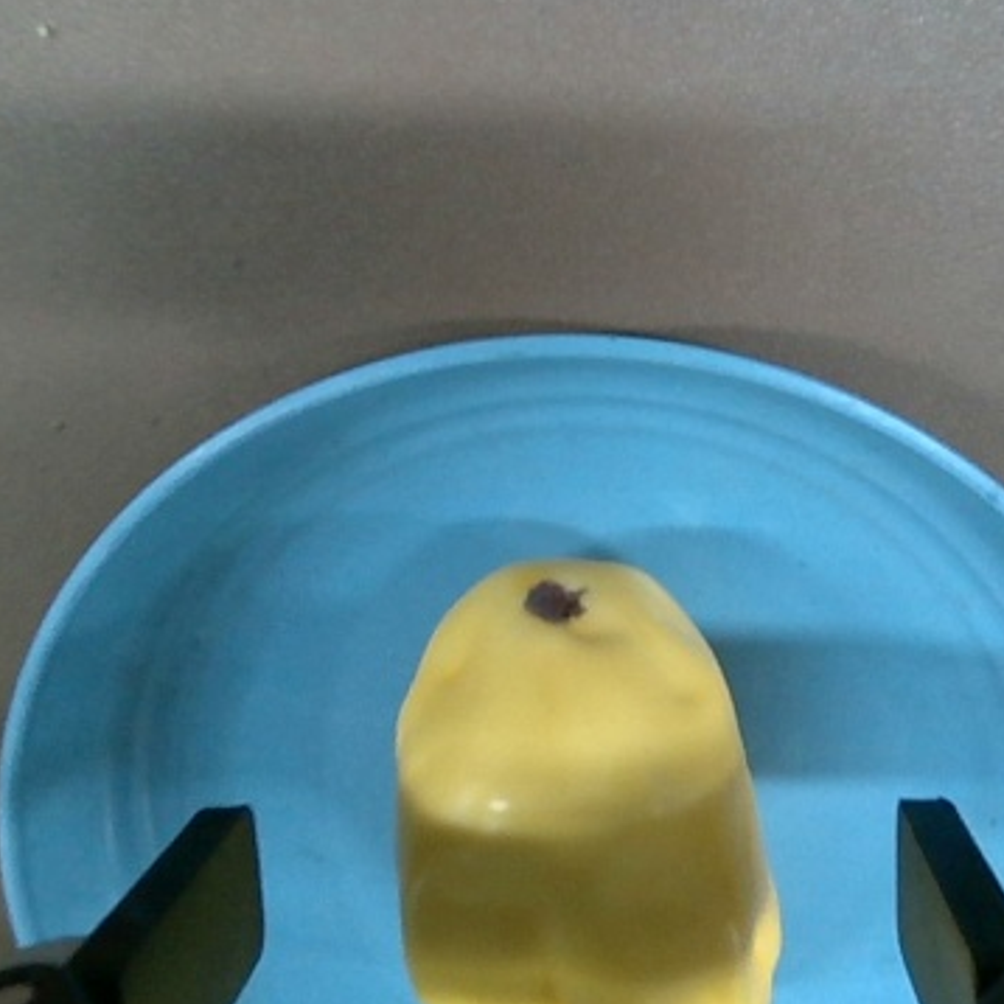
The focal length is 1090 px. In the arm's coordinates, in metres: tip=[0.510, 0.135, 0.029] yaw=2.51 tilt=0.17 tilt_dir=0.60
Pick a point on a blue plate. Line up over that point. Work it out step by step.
Blue plate: at (954, 604)
Spot straight below the gripper: (580, 831)
Error right in the image ≈ 0.060 m
Error up in the image ≈ 0.026 m
Image right, in the arm's axes = (cos(yaw), sin(yaw)) = (cos(2.51), sin(2.51)) = (-0.807, 0.590)
Image up, in the arm's axes = (-sin(yaw), cos(yaw)) = (-0.590, -0.807)
Move = error right × image right + error up × image up = 0.060 × (-0.807, 0.590) + 0.026 × (-0.590, -0.807) = (-0.064, 0.014) m
New position = tip + move = (0.510, 0.135) + (-0.064, 0.014) = (0.446, 0.149) m
Length of the move = √((-0.064)² + 0.014²) = 0.066 m
Lined up to begin with (within 0.02 m)? 0.066 ≥ 0.02, so no
